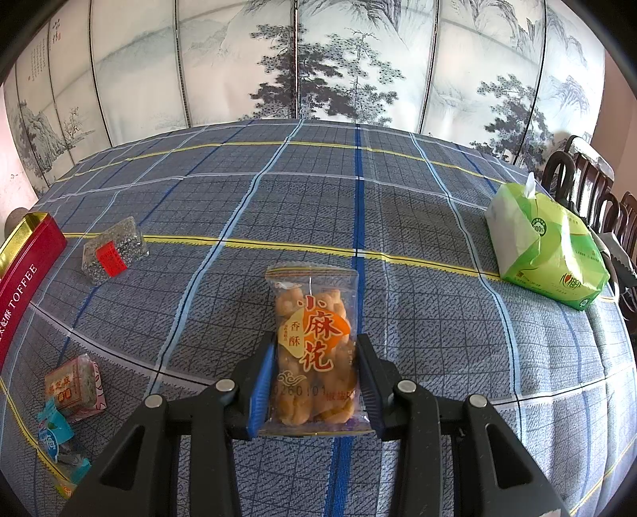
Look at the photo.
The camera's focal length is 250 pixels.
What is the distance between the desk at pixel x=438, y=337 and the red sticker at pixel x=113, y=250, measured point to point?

24 cm

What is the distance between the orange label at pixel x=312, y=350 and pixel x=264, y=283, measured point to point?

6 cm

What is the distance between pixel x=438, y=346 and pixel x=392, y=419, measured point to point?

8 cm

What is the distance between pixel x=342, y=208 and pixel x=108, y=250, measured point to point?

20 cm

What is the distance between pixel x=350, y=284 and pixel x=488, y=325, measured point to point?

10 cm

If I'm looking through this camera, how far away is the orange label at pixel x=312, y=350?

10 cm

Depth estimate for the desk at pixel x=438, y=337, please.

13 cm

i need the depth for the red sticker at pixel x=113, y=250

14 cm

